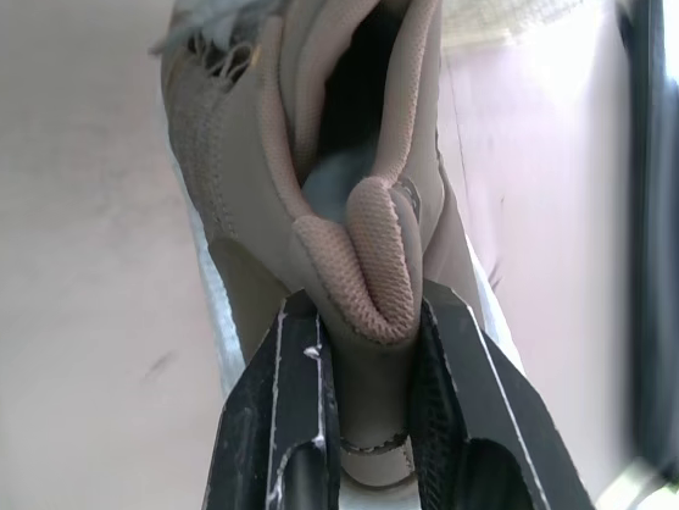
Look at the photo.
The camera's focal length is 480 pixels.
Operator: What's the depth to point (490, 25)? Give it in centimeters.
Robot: 43 centimetres
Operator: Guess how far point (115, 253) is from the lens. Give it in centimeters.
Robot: 28 centimetres
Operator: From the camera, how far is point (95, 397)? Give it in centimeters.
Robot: 28 centimetres
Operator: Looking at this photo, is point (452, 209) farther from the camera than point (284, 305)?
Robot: yes
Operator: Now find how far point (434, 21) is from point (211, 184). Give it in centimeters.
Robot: 6 centimetres
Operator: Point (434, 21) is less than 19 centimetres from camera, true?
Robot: yes
